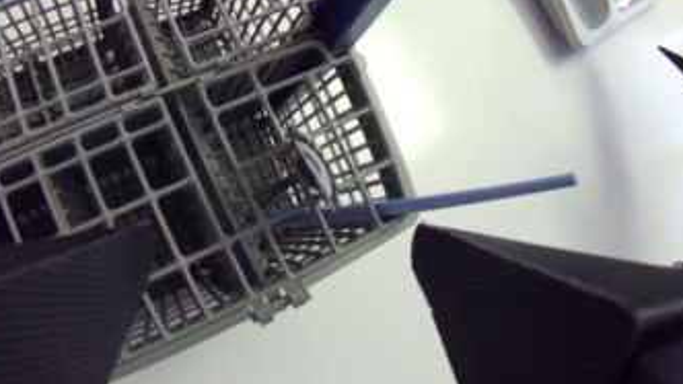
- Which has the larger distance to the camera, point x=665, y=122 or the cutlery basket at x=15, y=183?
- Point x=665, y=122
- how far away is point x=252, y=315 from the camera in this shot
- 13.6 cm
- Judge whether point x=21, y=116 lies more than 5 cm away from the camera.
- Yes
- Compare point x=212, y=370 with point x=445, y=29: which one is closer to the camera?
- Point x=212, y=370
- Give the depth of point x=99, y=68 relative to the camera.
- 12.2 cm
